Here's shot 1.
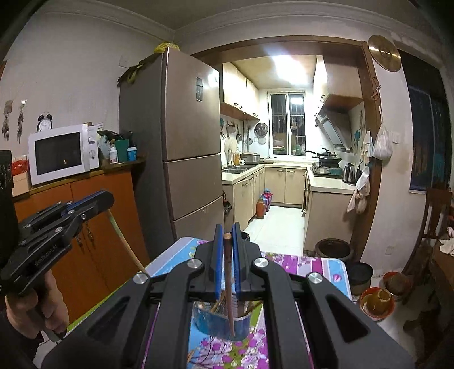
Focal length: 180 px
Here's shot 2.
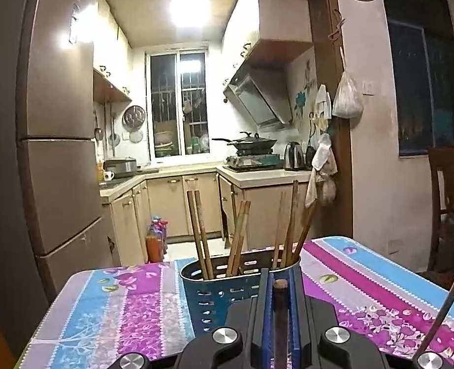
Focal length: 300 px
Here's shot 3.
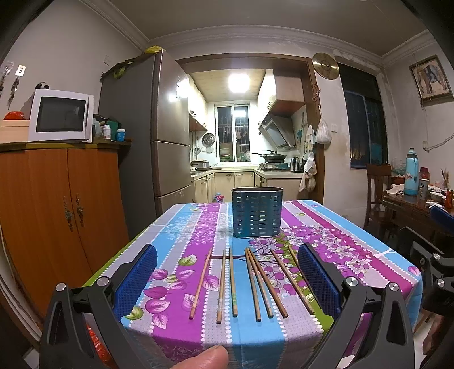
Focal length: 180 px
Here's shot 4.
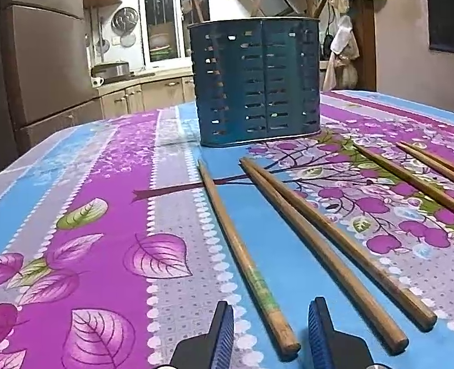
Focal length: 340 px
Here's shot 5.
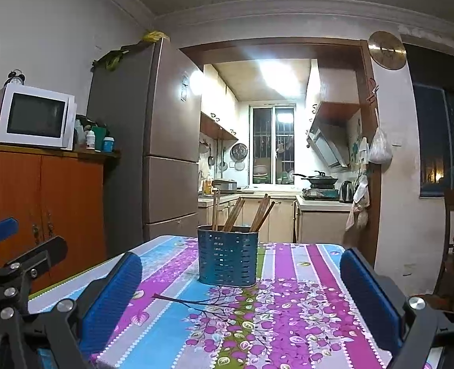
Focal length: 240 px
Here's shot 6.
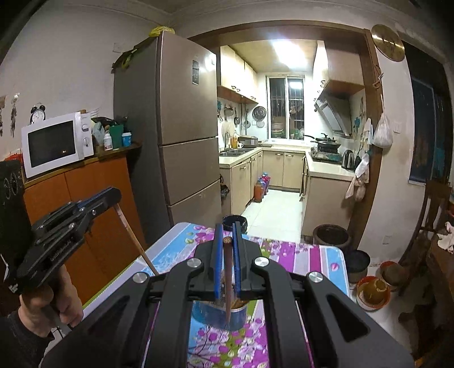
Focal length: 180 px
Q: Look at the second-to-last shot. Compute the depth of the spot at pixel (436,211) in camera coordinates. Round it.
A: 1.3 metres from the camera.
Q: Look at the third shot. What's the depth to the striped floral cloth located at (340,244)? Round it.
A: The striped floral cloth located at (340,244) sits about 0.4 metres away.
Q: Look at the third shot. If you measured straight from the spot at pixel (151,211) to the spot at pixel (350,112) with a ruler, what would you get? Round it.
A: It comes to 2.2 metres.
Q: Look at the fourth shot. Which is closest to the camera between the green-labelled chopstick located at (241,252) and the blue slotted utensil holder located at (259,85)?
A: The green-labelled chopstick is the nearer one.
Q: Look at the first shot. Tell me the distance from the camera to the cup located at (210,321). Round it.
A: Roughly 0.3 metres.
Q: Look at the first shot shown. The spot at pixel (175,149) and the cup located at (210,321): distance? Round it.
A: I'd say 0.8 metres.
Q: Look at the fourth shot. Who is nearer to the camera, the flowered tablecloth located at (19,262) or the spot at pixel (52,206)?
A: Going with the flowered tablecloth located at (19,262).
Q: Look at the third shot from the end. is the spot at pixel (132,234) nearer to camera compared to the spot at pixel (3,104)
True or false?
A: true
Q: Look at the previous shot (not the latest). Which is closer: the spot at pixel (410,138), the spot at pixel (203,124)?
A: That would be the spot at pixel (410,138).
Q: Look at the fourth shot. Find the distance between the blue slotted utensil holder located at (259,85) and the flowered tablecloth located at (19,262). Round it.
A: 0.3 metres or so.
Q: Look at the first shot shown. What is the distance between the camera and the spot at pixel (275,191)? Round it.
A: Somewhere near 3.1 metres.
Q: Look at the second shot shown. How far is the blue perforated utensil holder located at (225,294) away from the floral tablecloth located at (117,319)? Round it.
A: Around 0.3 metres.
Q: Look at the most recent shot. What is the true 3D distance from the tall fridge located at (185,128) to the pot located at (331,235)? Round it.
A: The distance is about 1.6 metres.
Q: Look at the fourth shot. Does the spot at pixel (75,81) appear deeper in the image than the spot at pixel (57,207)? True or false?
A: true
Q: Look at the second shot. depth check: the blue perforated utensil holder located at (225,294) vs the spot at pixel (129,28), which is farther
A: I'd go with the spot at pixel (129,28).
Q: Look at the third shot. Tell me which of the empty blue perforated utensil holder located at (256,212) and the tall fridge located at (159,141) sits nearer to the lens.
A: The empty blue perforated utensil holder is closest.
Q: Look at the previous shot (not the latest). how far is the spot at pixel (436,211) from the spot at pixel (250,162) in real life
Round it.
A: Around 3.0 metres, point to point.
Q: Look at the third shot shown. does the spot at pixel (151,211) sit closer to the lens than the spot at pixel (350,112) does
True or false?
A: true
